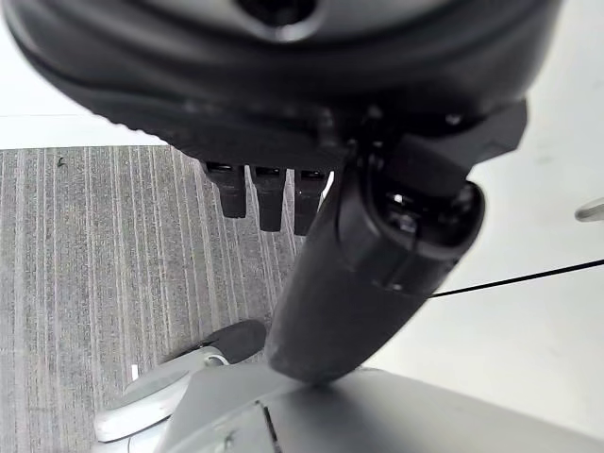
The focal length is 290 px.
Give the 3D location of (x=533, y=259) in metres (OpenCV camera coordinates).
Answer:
(0.174, 0.018, 0.229)

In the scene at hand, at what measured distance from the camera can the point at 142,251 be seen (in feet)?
1.965

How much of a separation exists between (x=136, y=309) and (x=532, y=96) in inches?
26.49

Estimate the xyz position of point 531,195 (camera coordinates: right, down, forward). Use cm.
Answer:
(16.5, -3.1, 22.0)

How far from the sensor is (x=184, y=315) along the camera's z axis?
583 millimetres

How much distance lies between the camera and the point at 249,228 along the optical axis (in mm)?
662

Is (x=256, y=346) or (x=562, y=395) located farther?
(x=256, y=346)

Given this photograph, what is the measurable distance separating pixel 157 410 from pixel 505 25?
12.47 inches

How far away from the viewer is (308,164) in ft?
0.241

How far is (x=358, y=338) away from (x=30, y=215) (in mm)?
778

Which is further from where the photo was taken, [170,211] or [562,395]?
[170,211]

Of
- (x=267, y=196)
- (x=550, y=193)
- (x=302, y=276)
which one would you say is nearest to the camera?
(x=302, y=276)

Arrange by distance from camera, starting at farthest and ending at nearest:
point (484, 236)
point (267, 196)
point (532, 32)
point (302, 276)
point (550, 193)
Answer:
point (484, 236)
point (550, 193)
point (267, 196)
point (302, 276)
point (532, 32)

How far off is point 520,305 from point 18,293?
79.6 cm

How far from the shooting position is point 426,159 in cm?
5.5

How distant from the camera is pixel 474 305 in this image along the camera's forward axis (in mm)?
300

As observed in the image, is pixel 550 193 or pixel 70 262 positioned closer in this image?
pixel 550 193

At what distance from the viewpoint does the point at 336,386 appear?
0.286 feet

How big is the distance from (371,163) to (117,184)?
72.5 cm

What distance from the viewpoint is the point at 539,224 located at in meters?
0.219

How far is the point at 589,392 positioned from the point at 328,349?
246 millimetres

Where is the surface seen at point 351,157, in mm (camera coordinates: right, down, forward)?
(7, -16, 58)

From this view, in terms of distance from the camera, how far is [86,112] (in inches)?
21.09
